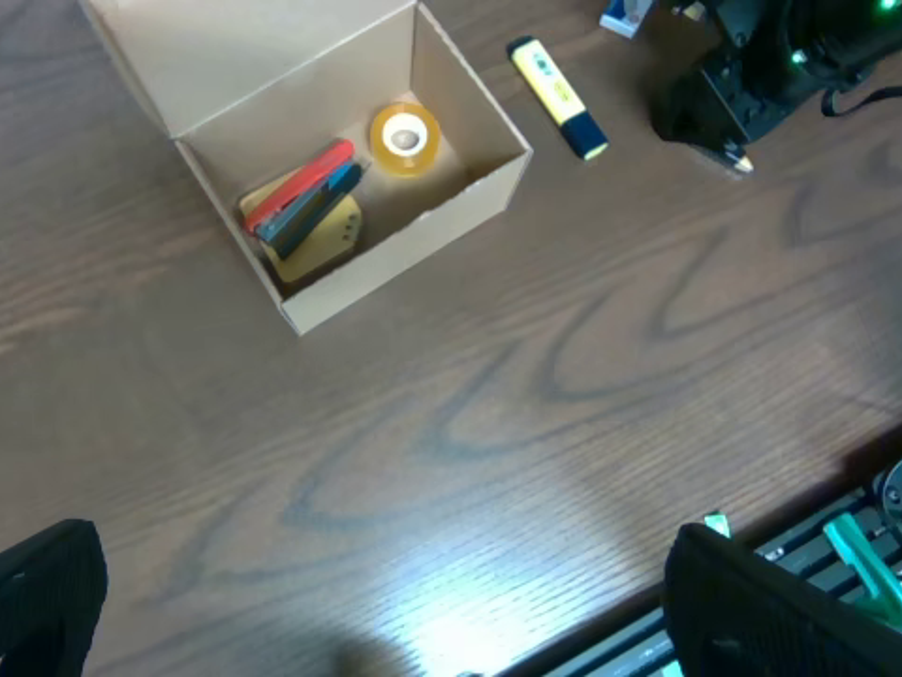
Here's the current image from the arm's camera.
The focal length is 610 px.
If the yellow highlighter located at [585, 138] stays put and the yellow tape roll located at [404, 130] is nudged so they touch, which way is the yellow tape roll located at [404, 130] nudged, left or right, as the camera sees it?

right

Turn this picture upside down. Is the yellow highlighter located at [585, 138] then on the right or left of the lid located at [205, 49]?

left

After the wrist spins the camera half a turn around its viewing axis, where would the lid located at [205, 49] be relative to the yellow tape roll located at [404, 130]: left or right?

right

